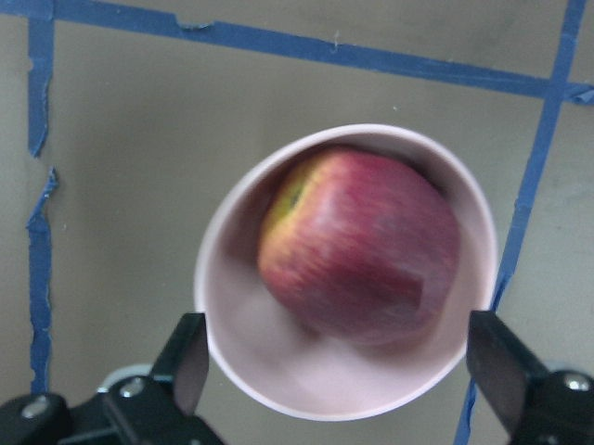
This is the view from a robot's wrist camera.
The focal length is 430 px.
The apple at (359, 241) and the bowl at (303, 375) sit about 8 cm from each other.
To grasp the apple, the gripper must open about 8 cm.
The photo places the bowl at a depth of 20 cm.
